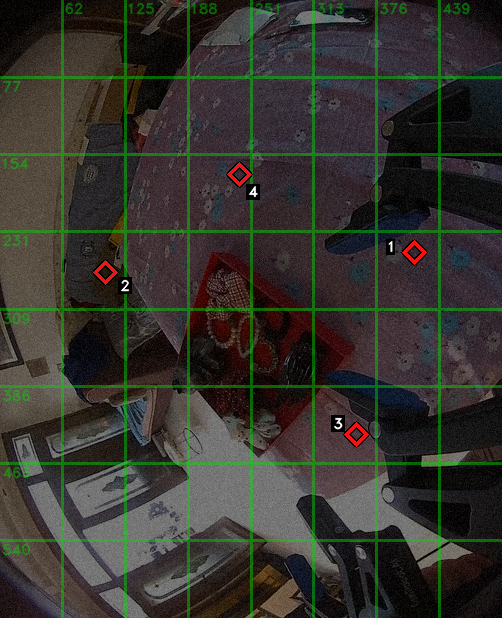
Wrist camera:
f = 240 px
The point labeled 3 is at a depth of 26.2 cm.
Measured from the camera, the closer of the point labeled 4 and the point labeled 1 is the point labeled 1.
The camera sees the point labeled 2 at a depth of 145.2 cm.
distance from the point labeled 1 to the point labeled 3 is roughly 22.8 cm
